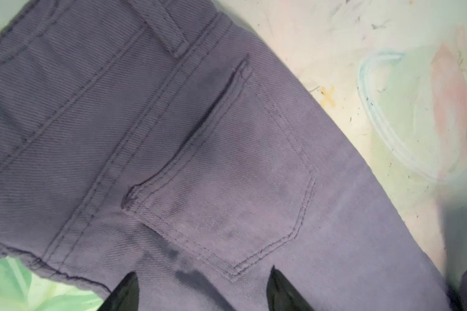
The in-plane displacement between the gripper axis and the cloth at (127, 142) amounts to 5.1cm left and 3.1cm up.
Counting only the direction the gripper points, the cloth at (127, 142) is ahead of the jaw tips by 6.1cm.
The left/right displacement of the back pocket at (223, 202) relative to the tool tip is 1.4cm right.
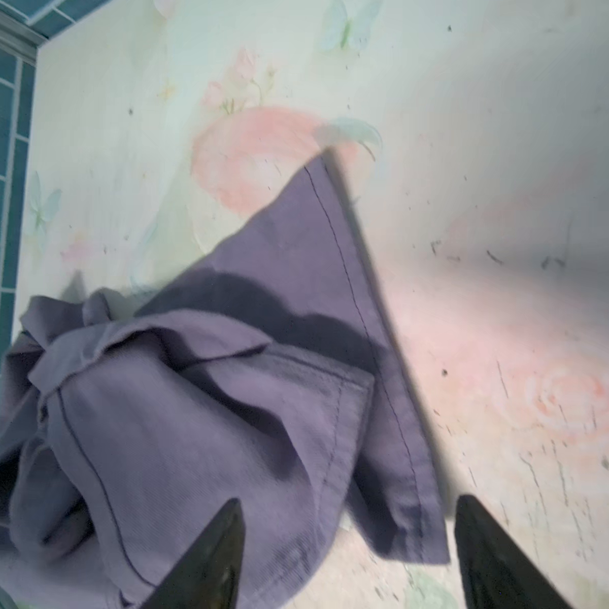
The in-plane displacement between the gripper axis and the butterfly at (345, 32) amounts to 0.1cm right and 14.1cm up.
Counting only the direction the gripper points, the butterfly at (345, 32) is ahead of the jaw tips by 21.1cm.
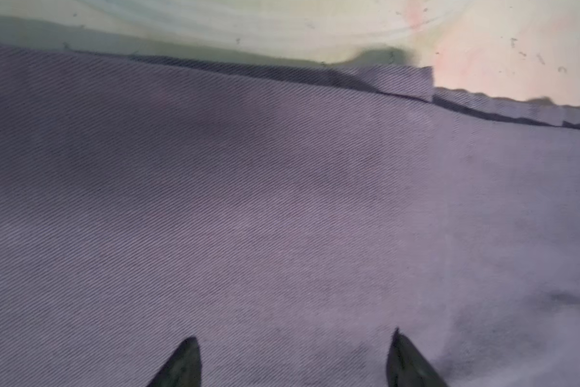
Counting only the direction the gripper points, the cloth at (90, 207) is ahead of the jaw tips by 6.1cm.
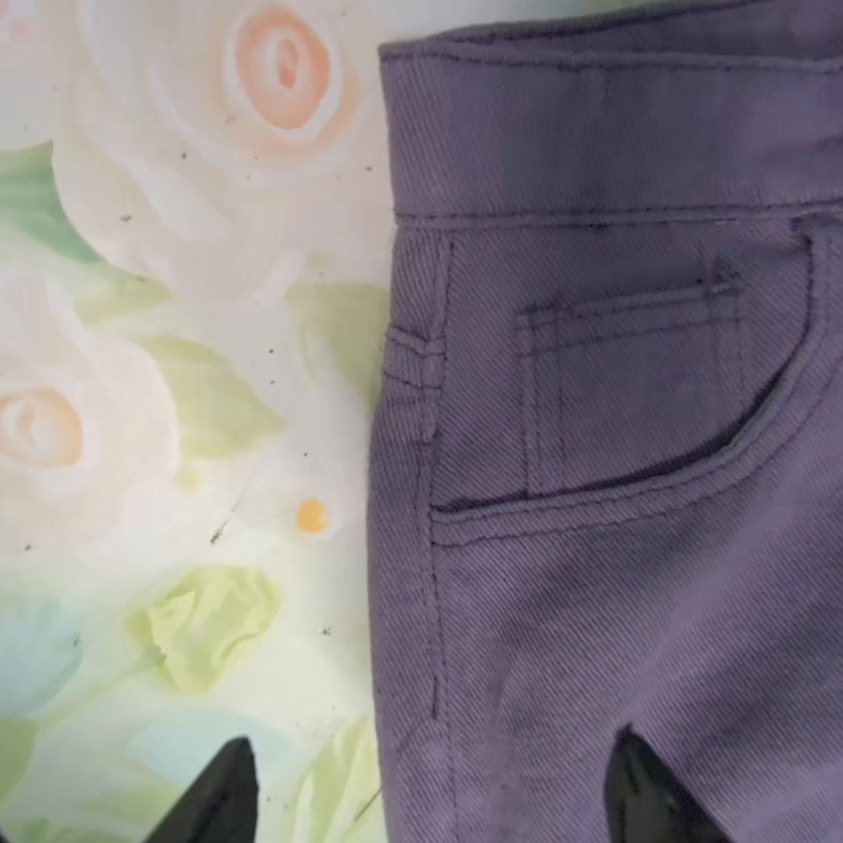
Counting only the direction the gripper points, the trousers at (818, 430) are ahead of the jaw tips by 7.0cm.
